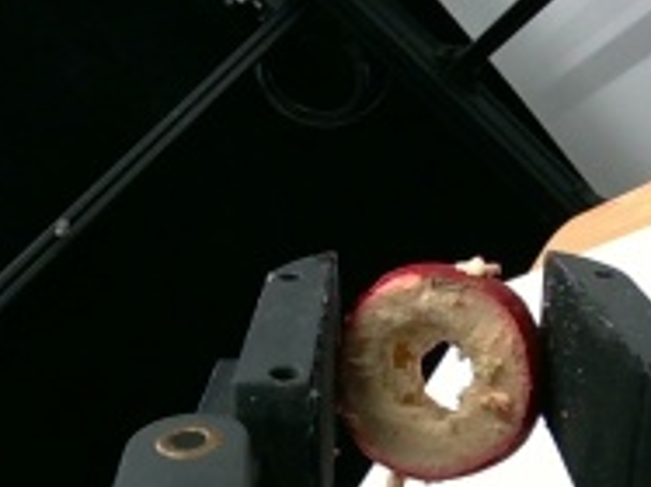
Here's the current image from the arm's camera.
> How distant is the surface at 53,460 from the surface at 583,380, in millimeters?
approximately 1222 millimeters
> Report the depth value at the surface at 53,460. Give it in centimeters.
approximately 118 centimeters
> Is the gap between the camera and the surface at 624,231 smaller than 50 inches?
yep
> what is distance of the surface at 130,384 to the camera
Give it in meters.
approximately 1.25 meters
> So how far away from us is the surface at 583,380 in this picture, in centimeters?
approximately 9 centimeters
